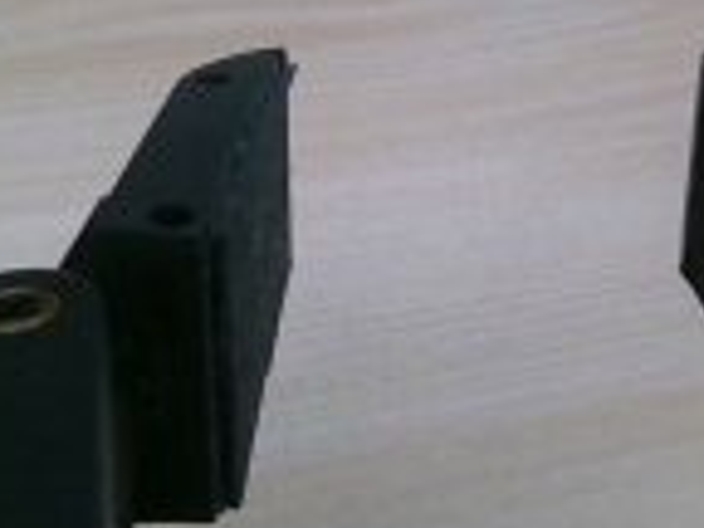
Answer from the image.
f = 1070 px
Input: Depth reading at the spot at pixel (22, 56)? I need it in centimetres.
Output: About 20.2 cm.
Input: How far off is the spot at pixel (178, 144) from whoever took this picture? I need it in centimetres.
Output: About 9.3 cm.
Input: What's the distance from my viewpoint to the spot at pixel (520, 281)? I need it in centimetres.
Output: About 20.0 cm.
Input: What is the depth value of the spot at pixel (202, 31)? I need it in centimetres.
Output: About 21.2 cm.
Input: Along the viewing direction, how far away is the spot at pixel (686, 134)? I need it in centimetres.
Output: About 22.5 cm.
Input: How far does the camera sit from the spot at pixel (471, 149)? I need it in centimetres.
Output: About 21.2 cm.
Input: How far is the spot at pixel (178, 144) away from the spot at pixel (22, 56)? I need it in centimetres.
Output: About 12.2 cm.
